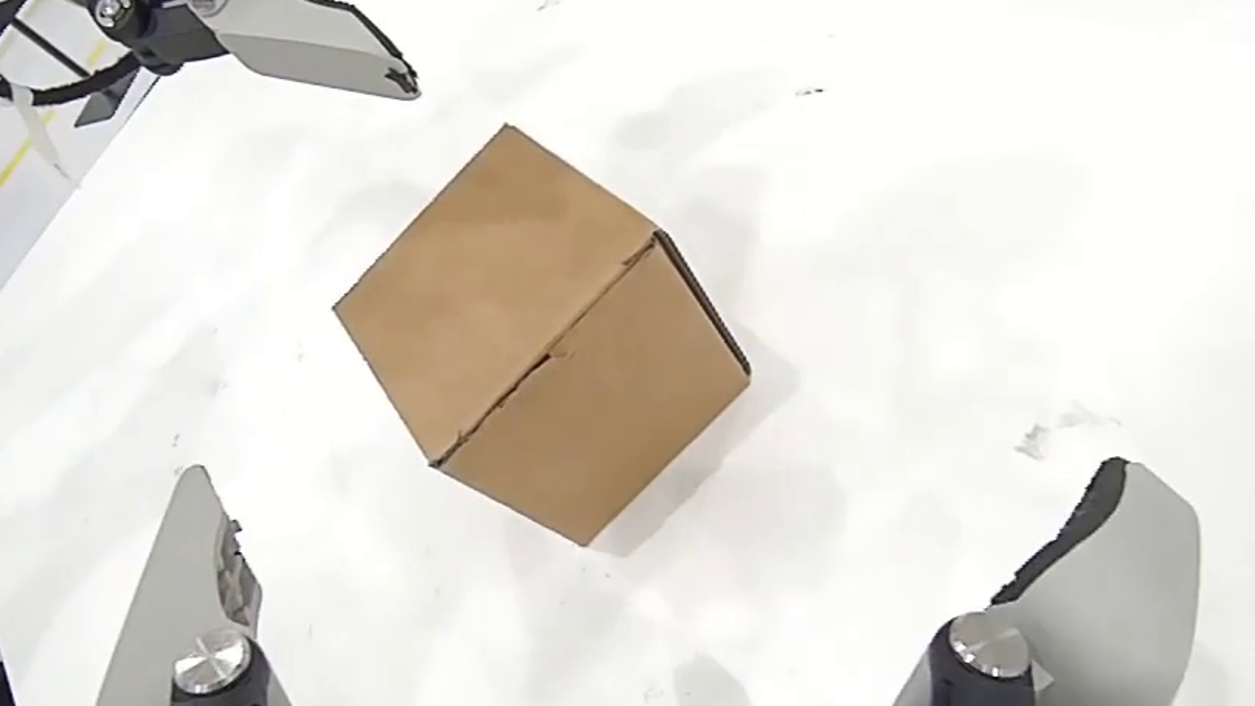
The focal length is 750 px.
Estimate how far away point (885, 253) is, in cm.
24.1
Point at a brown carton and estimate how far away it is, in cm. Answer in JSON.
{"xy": [540, 335], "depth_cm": 18.4}
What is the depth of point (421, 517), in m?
0.290
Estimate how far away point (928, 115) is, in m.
0.253
